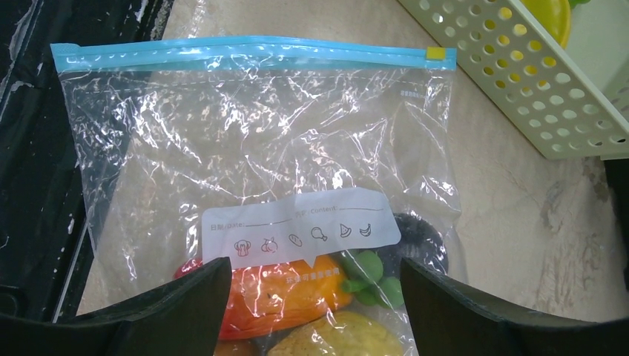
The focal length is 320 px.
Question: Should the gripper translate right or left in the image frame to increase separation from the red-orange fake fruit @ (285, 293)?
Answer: right

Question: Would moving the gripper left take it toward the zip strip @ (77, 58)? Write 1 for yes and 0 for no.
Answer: 1

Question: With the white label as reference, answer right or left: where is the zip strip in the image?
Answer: left

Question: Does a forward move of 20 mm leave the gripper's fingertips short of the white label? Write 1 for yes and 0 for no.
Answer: 1

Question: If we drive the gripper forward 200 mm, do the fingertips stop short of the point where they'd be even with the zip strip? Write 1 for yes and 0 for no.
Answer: 0

